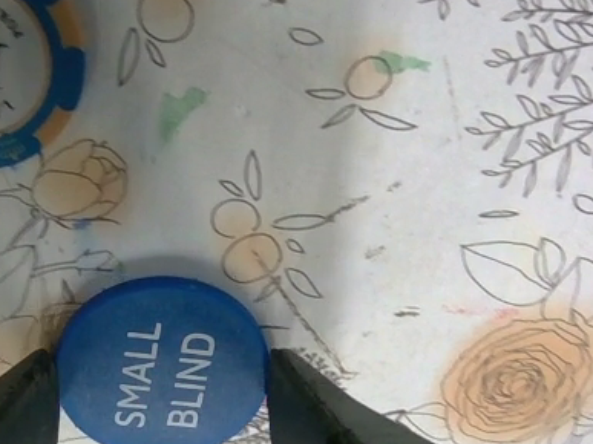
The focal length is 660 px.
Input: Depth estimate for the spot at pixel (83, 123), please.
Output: 121 millimeters or so.
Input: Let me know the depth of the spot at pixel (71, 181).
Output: Estimated at 125 millimeters.
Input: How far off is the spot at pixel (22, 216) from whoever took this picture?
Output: Its depth is about 125 millimeters.
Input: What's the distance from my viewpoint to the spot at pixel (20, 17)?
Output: About 109 millimeters.
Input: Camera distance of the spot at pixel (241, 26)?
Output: Estimated at 121 millimeters.
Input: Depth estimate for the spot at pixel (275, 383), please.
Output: It's 138 millimeters away.
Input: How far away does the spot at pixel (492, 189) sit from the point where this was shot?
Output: The camera is 147 millimeters from the spot at pixel (492, 189).
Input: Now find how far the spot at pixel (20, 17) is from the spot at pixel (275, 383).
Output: It's about 85 millimeters.
